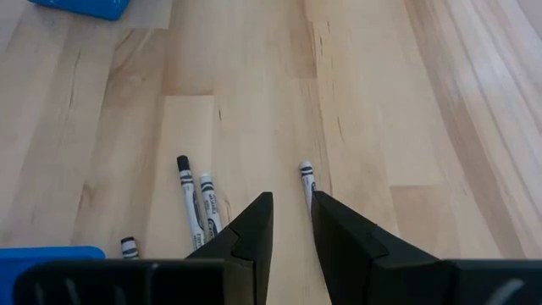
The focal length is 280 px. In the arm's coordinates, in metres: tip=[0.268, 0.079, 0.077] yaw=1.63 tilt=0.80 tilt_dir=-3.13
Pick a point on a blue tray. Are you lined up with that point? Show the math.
Blue tray: pixel (19, 258)
Where the gripper would land if lowered straight down: (276, 235)
Offset right in the picture ≈ -0.126 m
Offset up in the picture ≈ -0.021 m
Picture right, in the arm's axes = (cos(yaw), sin(yaw)) = (cos(1.63), sin(1.63)) = (-0.059, 0.998)
Picture up, in the arm's axes = (-sin(yaw), cos(yaw)) = (-0.998, -0.059)
Move = offset right × picture right + offset up × picture up = -0.126 × (-0.059, 0.998) + (-0.021) × (-0.998, -0.059) = (0.028, -0.125) m
Target = tip + move = (0.268, 0.079) + (0.028, -0.125) = (0.296, -0.046) m
Length of the move = √(0.028² + (-0.125)²) = 0.128 m
Lined up (within 0.02 m)? 0.128 ≥ 0.02, so no
